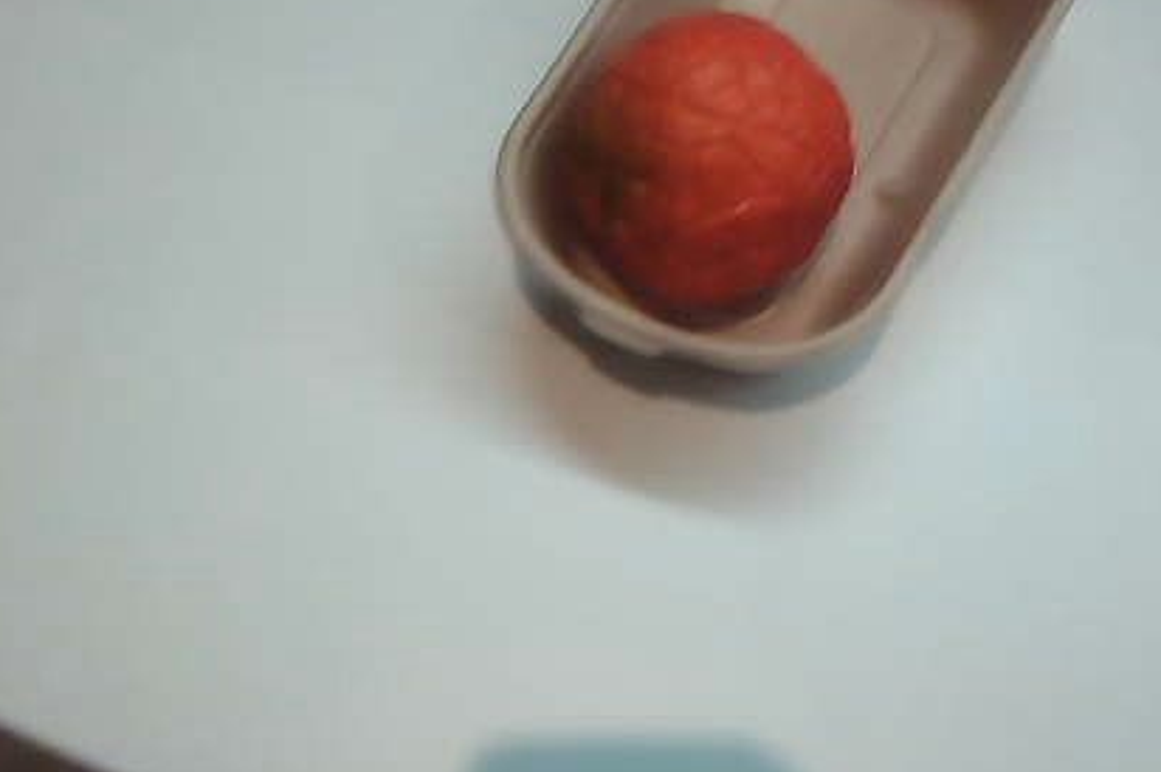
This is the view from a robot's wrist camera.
Q1. need width of the orange
A1. roughly 7.3 cm

Q2. How far from the camera would you say the lunchbox is?
A2. roughly 34.5 cm

